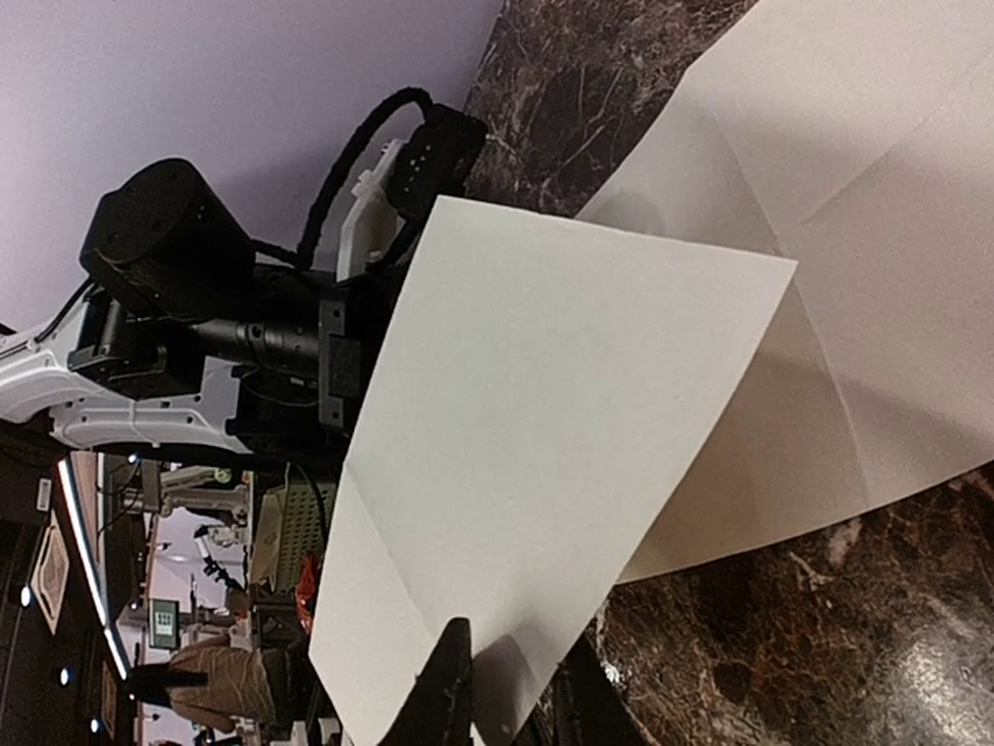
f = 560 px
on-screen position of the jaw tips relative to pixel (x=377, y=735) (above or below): above
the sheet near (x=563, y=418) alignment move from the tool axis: right: 1.0 centimeters, then up: 3.1 centimeters
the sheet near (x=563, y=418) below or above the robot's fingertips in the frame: above
